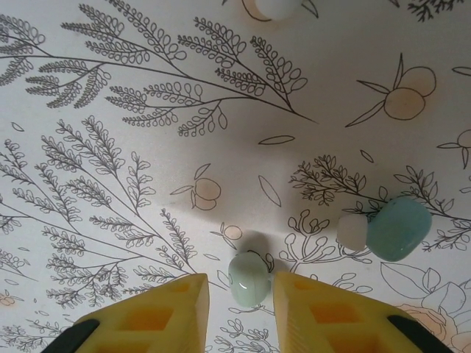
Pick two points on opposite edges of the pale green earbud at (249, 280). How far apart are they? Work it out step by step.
Physical size ≈ 2.1 cm
Edge pixels: (245, 251), (254, 306)
Apparent size = √((254 - 245)² + (306 - 251)²) = 56 px
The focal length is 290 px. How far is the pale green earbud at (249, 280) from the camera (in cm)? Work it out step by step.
Distance from the camera = focal length · physical size / apparent size = 290 · 2.1 / 56 = 10.9 cm
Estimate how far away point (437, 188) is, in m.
0.091
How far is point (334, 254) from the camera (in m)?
0.108
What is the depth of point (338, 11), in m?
0.072
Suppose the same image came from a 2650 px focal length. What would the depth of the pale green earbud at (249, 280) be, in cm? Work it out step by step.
Distance from the camera = focal length · physical size / apparent size = 2650 · 2.1 / 56 = 99.4 cm
